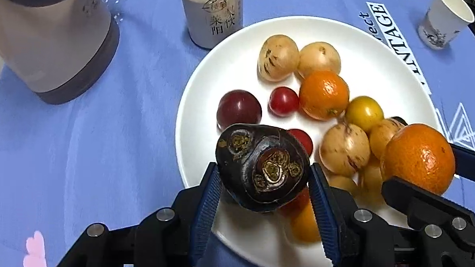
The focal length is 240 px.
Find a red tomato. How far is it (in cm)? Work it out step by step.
Position in the image: (284, 100)
Opposite edges: (279, 116), (289, 87)
Size in the image = sqrt((289 - 279)^2 + (116 - 87)^2) = 31 px
Actual size: about 2.8 cm
Distance from the camera = focal length * actual size / size in the image = 240 * 2.8 / 31 = 21.7 cm
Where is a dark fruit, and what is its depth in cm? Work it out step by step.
Position in the image: (238, 106)
Opposite edges: (216, 112), (259, 104)
Size in the image = sqrt((259 - 216)^2 + (112 - 104)^2) = 44 px
Actual size: about 3.7 cm
Distance from the camera = focal length * actual size / size in the image = 240 * 3.7 / 44 = 20.2 cm
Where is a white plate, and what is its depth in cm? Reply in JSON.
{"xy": [373, 72], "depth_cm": 26.3}
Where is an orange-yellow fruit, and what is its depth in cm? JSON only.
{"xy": [417, 154], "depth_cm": 10.8}
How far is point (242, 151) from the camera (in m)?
0.11
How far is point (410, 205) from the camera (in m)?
0.10
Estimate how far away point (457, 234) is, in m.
0.06
